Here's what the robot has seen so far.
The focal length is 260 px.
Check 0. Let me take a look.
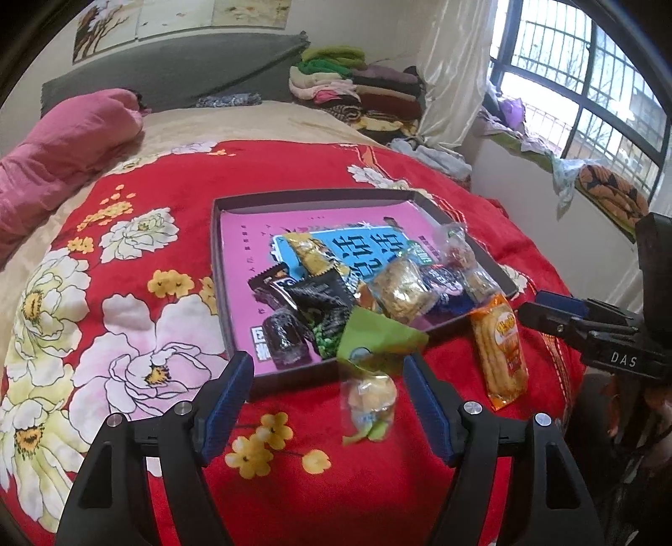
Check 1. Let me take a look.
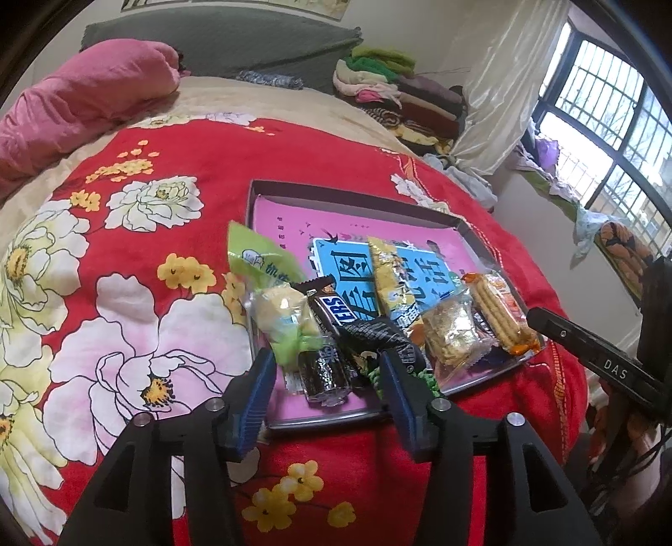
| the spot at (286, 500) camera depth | 9.9 cm. |
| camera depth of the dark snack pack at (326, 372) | 13.7 cm. |
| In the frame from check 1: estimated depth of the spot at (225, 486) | 4.5 cm. |
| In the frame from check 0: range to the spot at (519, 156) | 120.5 cm. |
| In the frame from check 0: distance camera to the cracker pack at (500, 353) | 18.2 cm. |
